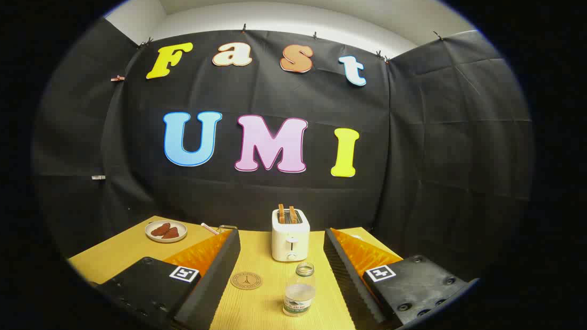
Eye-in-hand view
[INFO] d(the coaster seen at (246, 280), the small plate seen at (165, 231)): 43.9 cm
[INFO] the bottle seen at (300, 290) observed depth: 34.6 cm
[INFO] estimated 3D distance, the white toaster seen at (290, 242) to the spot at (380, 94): 108.8 cm
